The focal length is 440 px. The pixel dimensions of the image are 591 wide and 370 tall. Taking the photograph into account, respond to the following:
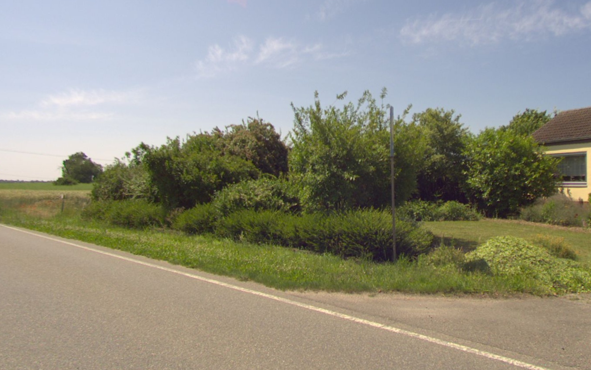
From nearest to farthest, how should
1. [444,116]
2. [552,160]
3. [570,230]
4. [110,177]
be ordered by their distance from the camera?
[570,230] < [552,160] < [110,177] < [444,116]

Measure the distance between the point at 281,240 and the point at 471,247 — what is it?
435 cm

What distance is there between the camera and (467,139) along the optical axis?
20900mm

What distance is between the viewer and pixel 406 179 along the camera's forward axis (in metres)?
10.4

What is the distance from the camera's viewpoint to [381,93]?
10.5 meters

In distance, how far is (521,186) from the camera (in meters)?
18.0

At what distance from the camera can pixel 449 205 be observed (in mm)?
17733

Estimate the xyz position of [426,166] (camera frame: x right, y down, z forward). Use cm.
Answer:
(313, -43, 1016)

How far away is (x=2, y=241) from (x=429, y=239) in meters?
11.7

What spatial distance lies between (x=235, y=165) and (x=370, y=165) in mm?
7354

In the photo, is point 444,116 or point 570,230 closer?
point 570,230

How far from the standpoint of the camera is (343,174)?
30.3 ft

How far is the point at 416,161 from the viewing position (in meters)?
10.6

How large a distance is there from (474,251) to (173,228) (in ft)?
27.8

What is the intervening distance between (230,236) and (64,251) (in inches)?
147

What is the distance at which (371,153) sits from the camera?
1010 centimetres

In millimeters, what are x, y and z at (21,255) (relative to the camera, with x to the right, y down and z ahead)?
(-5892, 1465, 10081)

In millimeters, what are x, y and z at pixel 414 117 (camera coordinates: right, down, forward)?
(2785, -1531, 10008)

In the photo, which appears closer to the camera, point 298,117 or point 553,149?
point 298,117

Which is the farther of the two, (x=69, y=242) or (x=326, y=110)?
(x=69, y=242)

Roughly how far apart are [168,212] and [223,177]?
6.75 feet

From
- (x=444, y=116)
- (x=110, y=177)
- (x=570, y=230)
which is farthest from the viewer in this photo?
(x=444, y=116)

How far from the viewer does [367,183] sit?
392 inches
